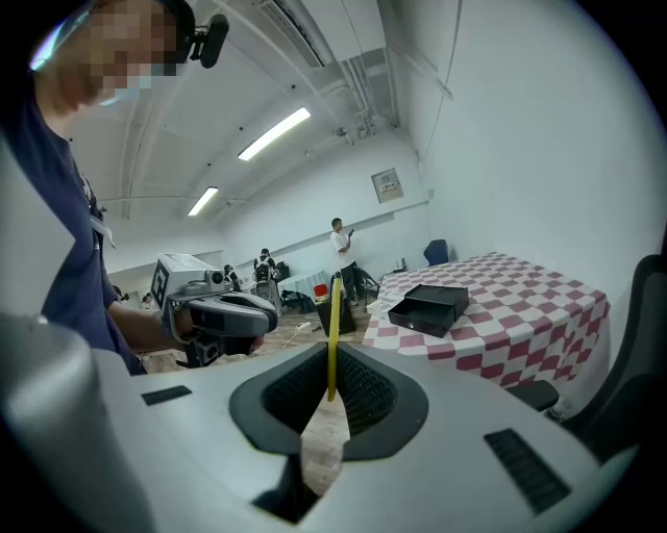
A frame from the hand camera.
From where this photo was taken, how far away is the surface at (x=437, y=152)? The surface at (x=437, y=152) sits about 149.6 cm away.
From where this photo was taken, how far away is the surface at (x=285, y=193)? The surface at (x=285, y=193) sits about 349.4 cm away.
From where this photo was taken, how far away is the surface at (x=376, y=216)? The surface at (x=376, y=216) sits about 293.1 cm away.
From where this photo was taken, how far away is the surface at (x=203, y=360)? The surface at (x=203, y=360) sits about 14.2 cm away.
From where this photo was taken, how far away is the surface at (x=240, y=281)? The surface at (x=240, y=281) sits about 432.4 cm away.
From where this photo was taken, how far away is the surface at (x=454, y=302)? The surface at (x=454, y=302) sits about 48.2 cm away.
